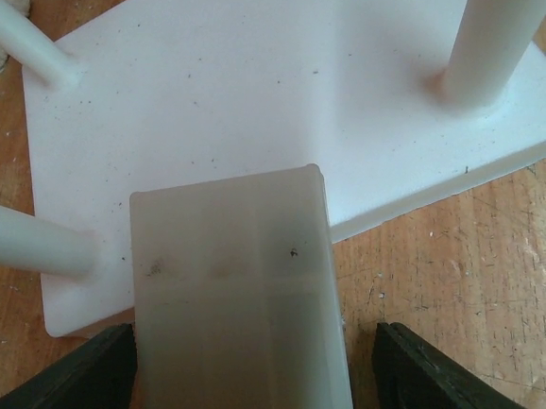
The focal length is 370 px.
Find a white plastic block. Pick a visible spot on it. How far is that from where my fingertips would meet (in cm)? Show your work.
Where the fingertips would meet: at (252, 340), depth ~ 9.5 cm
White plastic block: at (240, 344), depth ~ 8.0 cm
Forward = object depth - fingertip depth = 8.0 - 9.5 = -1.5 cm
Right of the fingertips ~ -0.3 cm
Down from the fingertips ~ -0.5 cm
Straight-line distance = sqrt(forward**2 + right**2 + down**2) = sqrt((-1.5)**2 + (-0.3)**2 + (-0.5)**2) = 1.6 cm
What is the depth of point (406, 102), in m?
0.099
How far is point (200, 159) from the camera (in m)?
0.114
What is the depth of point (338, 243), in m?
0.109
